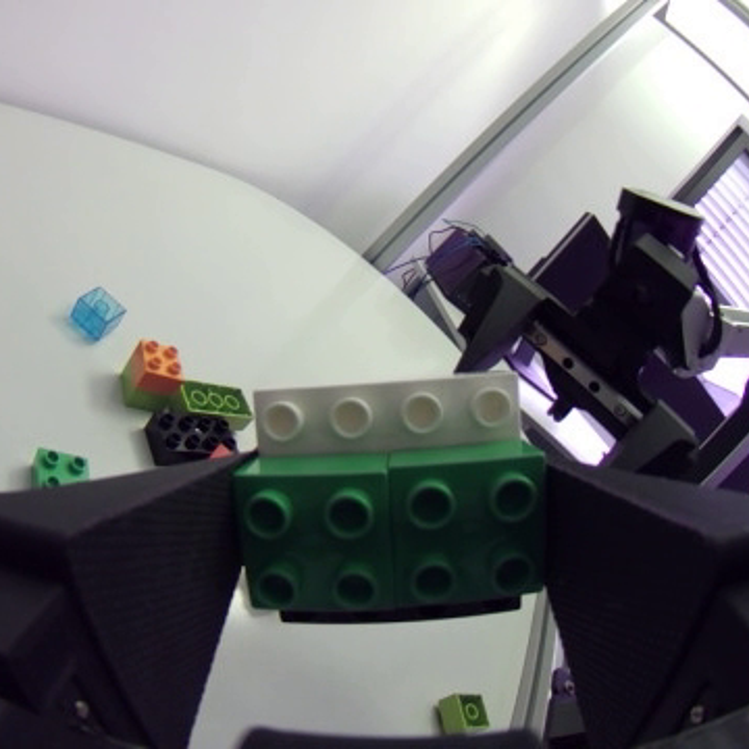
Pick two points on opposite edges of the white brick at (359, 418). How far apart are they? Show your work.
Physical span: about 6.4 cm
Edges: (258, 426), (517, 406)
Span in pixels = sqrt((517 - 258)^2 + (426 - 406)^2) = 260 px
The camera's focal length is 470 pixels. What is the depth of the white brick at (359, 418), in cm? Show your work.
Distance = focal length * physical span / span in pixels = 470 * 6.4 / 260 = 11.6 cm
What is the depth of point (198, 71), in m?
0.630
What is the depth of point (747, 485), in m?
1.483
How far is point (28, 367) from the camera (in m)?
0.243
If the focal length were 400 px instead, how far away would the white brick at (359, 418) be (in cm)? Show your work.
Distance = focal length * physical span / span in pixels = 400 * 6.4 / 260 = 9.8 cm
